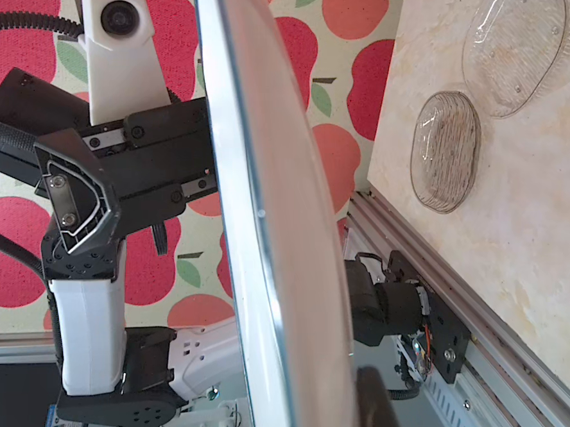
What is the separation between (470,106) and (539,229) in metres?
0.167

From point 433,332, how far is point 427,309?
0.087 feet

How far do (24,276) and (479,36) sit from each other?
798mm

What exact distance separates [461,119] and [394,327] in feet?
0.857

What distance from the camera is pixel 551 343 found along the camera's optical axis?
0.381m

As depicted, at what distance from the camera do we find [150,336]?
22.28 inches

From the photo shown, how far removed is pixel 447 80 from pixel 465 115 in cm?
7.5

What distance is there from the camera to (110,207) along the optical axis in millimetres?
242

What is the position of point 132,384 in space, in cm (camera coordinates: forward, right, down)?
(53.2, -16.2, 17.0)

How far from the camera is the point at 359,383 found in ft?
0.290

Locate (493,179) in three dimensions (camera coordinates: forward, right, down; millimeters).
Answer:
(453, 233, -36)

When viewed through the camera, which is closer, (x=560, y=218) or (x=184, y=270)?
(x=560, y=218)

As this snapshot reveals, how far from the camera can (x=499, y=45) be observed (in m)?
0.444

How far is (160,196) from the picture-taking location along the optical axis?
29.6 cm

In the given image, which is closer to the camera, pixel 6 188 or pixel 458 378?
pixel 458 378

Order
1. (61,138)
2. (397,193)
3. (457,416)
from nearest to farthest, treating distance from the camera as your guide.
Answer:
(61,138) → (457,416) → (397,193)

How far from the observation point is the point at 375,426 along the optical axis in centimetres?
7.8

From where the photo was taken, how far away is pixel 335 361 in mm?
69

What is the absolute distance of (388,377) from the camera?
0.662 m

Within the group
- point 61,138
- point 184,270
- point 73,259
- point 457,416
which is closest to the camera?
point 61,138

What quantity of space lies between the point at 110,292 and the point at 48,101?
0.173 metres

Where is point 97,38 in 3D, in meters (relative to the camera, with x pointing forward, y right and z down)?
(0.261, -0.110, -0.099)

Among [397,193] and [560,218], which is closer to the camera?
[560,218]
